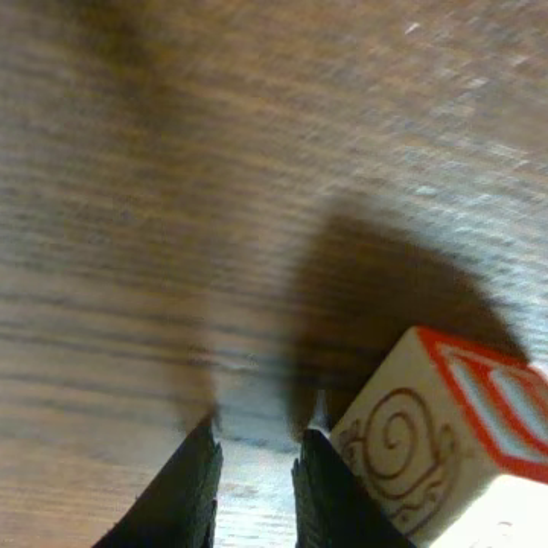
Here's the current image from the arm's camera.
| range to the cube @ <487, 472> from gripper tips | 0.044 metres |
